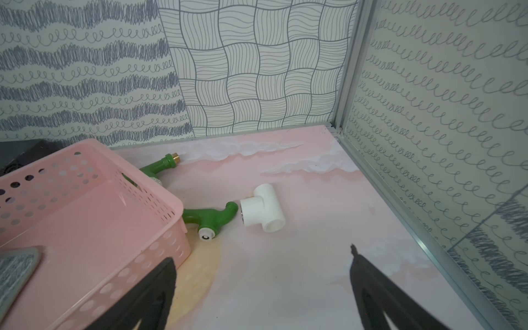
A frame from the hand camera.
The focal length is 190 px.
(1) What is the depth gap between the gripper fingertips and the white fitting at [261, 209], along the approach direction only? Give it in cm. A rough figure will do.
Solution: 15 centimeters ahead.
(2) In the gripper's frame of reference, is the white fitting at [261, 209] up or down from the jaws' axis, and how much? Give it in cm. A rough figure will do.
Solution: Move the gripper 9 centimeters down.
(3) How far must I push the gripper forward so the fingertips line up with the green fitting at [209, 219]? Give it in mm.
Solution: 145 millimeters or so.
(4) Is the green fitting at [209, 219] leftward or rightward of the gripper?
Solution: Going by the photo, left.
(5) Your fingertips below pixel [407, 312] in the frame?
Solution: No.
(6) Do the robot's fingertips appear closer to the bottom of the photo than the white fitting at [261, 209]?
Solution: Yes.
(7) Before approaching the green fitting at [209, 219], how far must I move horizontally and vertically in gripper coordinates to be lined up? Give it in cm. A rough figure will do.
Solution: It's 8 centimeters left and 10 centimeters down.
